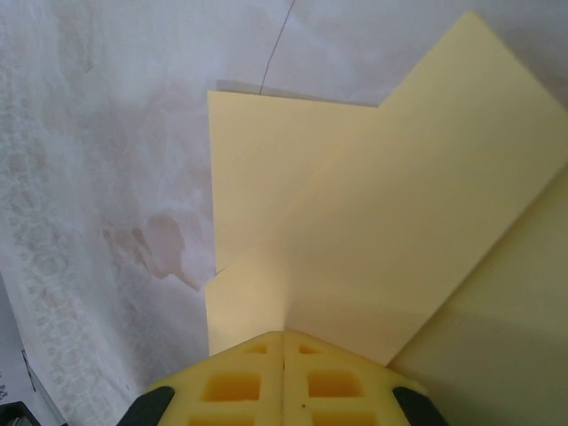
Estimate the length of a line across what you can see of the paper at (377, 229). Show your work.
Physical size ~ 7.2 cm
Endpoints: (291, 329), (521, 65)
Size in the image = sqrt((521 - 291)**2 + (329 - 65)**2) = 350 px
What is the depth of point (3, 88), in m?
0.228
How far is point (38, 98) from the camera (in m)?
0.185
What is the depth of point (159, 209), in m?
0.124
